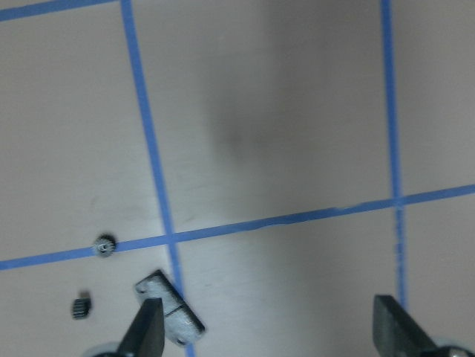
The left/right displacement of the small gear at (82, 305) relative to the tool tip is 17.8 cm left.
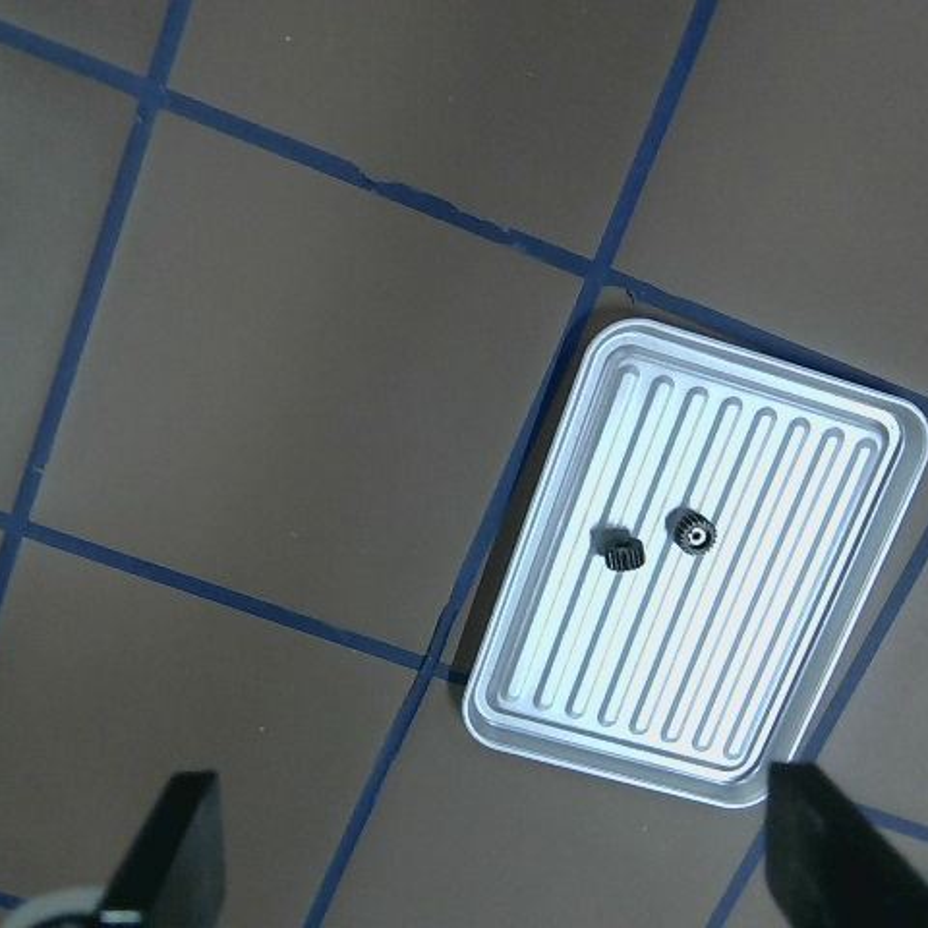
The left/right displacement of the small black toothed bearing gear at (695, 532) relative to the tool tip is 13.7 cm right.
